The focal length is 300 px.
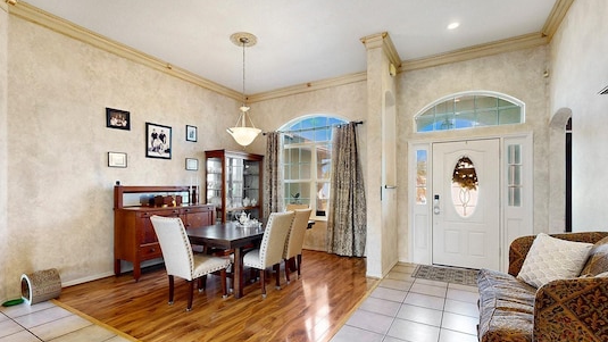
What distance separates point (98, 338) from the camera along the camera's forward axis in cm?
231

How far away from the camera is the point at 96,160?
3.80m

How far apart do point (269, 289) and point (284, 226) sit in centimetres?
81

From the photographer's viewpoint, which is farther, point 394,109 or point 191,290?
point 394,109

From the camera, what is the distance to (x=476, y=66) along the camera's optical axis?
4.47m

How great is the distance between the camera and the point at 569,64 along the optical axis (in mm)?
3289

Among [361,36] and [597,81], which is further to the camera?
[361,36]

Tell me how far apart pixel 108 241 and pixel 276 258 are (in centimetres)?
239

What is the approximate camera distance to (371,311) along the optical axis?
116 inches

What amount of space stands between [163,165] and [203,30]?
2152 mm

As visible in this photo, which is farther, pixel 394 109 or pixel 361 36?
pixel 394 109

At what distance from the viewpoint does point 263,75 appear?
17.4ft

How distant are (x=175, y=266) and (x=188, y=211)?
1.56 meters

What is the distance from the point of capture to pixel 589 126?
281cm

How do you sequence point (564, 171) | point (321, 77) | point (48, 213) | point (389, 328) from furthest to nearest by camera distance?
point (321, 77) → point (564, 171) → point (48, 213) → point (389, 328)

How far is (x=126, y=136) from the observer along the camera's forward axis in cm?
417

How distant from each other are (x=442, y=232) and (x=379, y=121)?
2050mm

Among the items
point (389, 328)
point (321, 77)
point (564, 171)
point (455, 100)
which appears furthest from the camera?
point (321, 77)

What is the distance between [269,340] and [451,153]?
3755mm

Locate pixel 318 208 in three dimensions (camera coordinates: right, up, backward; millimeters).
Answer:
(275, -743, -5806)

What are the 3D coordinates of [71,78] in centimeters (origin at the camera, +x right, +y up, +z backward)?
(-290, 114, -359)

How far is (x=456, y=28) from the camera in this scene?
3908 mm

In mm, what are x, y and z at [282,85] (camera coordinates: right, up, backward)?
(-439, 1657, -5867)
